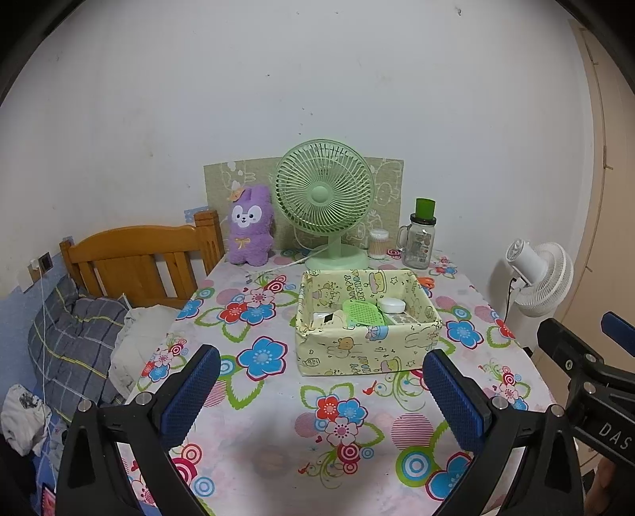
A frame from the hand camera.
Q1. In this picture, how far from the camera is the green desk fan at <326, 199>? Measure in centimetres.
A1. 47.6 centimetres

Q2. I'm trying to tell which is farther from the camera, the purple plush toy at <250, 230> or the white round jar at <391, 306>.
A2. the purple plush toy

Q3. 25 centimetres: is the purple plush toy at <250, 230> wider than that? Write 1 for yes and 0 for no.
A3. 0

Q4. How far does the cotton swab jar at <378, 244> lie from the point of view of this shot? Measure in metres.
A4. 0.679 metres

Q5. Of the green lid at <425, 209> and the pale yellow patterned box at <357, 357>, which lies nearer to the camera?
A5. the pale yellow patterned box

